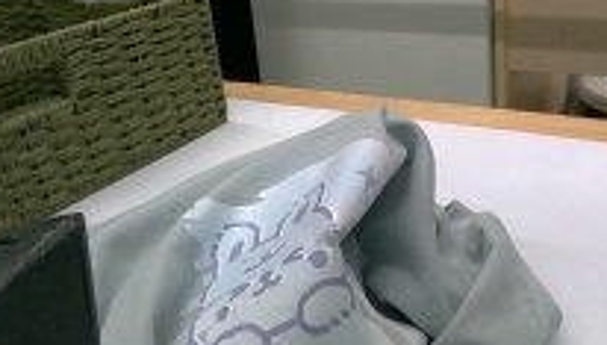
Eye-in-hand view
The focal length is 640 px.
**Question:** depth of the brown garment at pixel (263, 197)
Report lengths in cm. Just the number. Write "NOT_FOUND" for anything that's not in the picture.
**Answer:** NOT_FOUND

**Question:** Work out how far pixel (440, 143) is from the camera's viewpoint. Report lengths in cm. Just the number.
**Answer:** 48.9

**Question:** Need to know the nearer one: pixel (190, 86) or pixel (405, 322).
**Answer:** pixel (405, 322)

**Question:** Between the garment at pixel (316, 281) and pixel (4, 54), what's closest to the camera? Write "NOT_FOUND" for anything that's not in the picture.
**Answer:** garment at pixel (316, 281)

